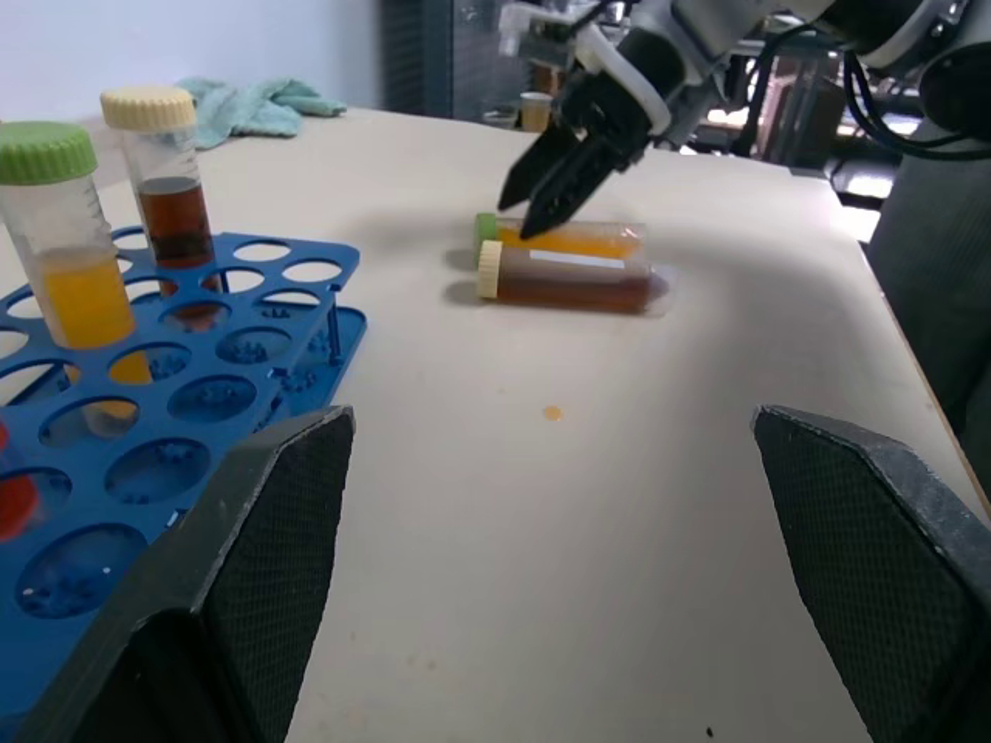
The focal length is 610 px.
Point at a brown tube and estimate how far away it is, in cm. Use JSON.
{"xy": [514, 274], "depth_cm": 36.4}
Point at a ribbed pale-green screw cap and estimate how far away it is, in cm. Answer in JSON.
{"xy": [42, 154], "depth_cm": 18.4}
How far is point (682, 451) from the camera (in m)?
0.26
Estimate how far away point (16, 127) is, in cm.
19.4
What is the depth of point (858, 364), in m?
0.33
